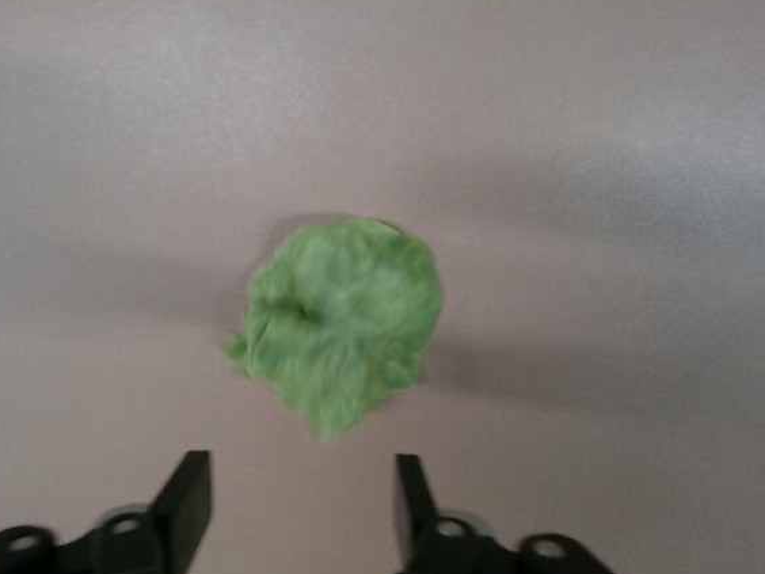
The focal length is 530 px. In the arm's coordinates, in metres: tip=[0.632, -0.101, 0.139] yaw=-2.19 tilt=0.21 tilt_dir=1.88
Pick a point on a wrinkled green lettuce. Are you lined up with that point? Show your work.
Wrinkled green lettuce: pixel (345, 307)
Spot straight below the gripper: (346, 347)
Gap right in the image ≈ 0.000 m
Gap up in the image ≈ 0.023 m
Image right, in the arm's axes = (cos(yaw), sin(yaw)) = (cos(-2.19), sin(-2.19)) = (-0.580, -0.814)
Image up, in the arm's axes = (-sin(yaw), cos(yaw)) = (0.814, -0.580)
Move = gap right * image right + gap up * image up = 0.000 * (-0.580, -0.814) + 0.023 * (0.814, -0.580) = (0.019, -0.013) m
New position = tip + move = (0.632, -0.101) + (0.019, -0.013) = (0.651, -0.114) m
Length of the move = sqrt(0.019^2 + (-0.013)^2) = 0.023 m
Lined up (within 0.02 m)? 0.023 >= 0.02, so no
